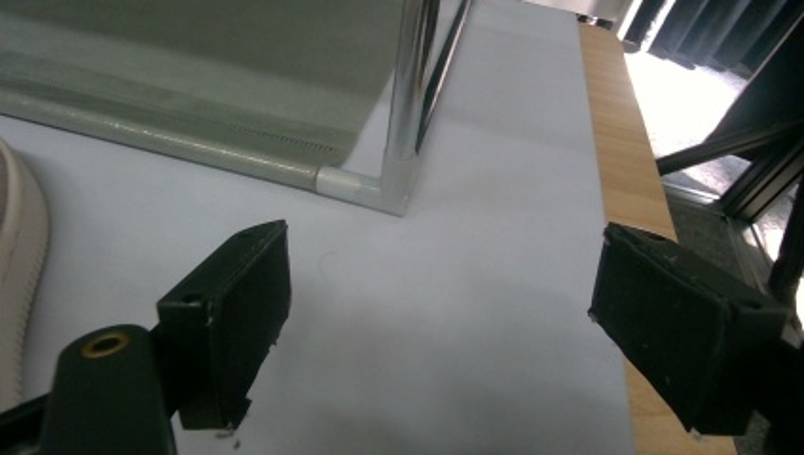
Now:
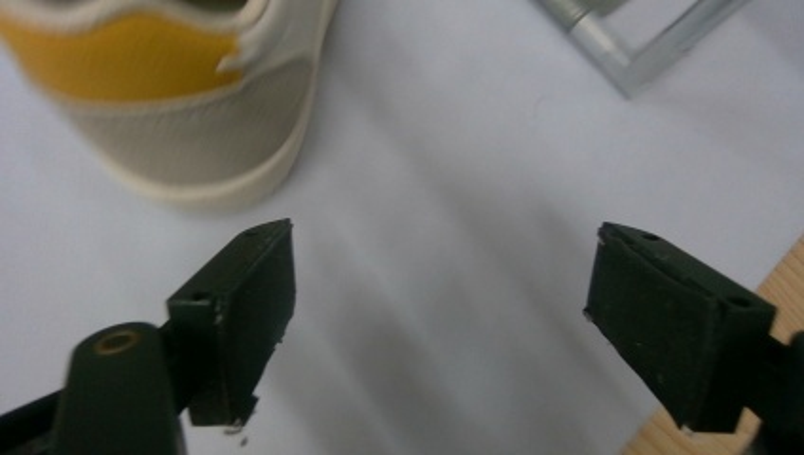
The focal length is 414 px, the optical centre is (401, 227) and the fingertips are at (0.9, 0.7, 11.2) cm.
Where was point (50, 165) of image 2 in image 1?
out of view
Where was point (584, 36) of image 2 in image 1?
[330, 186]
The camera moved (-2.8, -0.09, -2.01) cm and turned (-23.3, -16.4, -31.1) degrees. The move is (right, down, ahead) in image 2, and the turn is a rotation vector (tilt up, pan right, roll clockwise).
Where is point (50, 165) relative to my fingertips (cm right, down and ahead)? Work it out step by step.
Same point in image 1: out of view, so can't triangulate
Estimated depth: about 13.1 cm
Right of the camera = (x - centre x) * depth / focal length = (50 - 401) * 13.1 / 414 = -11.1 cm
Down from the camera = (y - centre y) * depth / focal length = (165 - 227) * 13.1 / 414 = -2.0 cm
Offset = (right, down, depth) - fingertips = (-11.1, -2.0, 13.1) - (0.9, 0.7, 11.2) = (-12.0, -2.7, 1.9) cm
Would closing now pinch that exact spot? no
